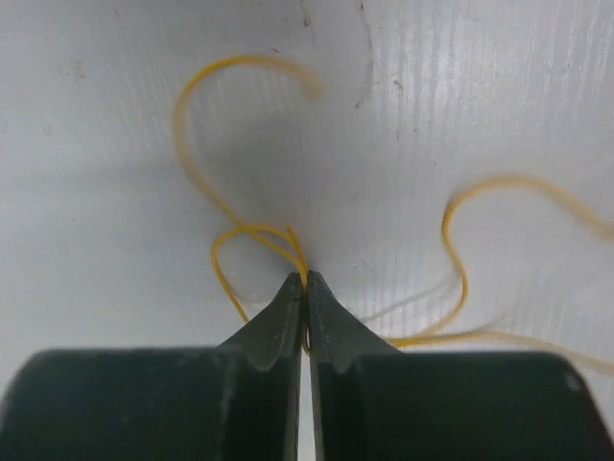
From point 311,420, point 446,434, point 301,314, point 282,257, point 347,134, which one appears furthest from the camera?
point 311,420

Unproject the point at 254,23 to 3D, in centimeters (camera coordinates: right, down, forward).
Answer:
(-1.7, -6.6, 11.6)

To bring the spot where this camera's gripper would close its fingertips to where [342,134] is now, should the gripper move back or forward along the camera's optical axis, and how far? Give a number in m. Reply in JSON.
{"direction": "back", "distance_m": 0.020}

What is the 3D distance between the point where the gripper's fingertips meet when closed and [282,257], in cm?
1.2

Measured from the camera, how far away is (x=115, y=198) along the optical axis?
0.467 ft

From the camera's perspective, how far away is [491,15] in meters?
0.113

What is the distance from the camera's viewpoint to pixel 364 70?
0.395ft

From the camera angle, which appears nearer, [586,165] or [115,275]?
[586,165]

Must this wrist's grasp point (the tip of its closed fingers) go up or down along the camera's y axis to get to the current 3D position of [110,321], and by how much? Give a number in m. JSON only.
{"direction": "down", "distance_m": 0.021}

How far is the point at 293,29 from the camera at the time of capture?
0.382 ft

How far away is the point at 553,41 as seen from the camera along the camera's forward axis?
0.376 ft

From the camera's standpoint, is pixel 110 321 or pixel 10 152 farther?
pixel 110 321

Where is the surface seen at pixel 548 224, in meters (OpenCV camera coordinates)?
(0.090, -0.004, 0.139)

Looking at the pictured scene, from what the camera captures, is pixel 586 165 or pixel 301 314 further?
pixel 586 165

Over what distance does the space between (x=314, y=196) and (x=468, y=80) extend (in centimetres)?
6.4

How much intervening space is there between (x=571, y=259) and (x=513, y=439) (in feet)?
0.475

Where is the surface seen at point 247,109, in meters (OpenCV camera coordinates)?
(-0.021, -0.043, 0.127)

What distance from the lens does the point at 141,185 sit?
140 millimetres

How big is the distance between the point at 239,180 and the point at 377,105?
2.17 inches

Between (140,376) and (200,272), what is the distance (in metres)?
0.126

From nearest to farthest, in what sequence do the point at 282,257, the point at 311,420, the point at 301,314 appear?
the point at 301,314, the point at 282,257, the point at 311,420

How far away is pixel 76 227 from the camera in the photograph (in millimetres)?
148

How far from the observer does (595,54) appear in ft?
0.380

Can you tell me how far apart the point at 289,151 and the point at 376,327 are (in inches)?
3.29

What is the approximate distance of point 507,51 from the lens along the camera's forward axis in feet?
0.382

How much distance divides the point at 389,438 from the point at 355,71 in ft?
0.378

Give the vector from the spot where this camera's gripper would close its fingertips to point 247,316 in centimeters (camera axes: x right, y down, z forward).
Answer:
(-2.5, 1.7, 1.3)
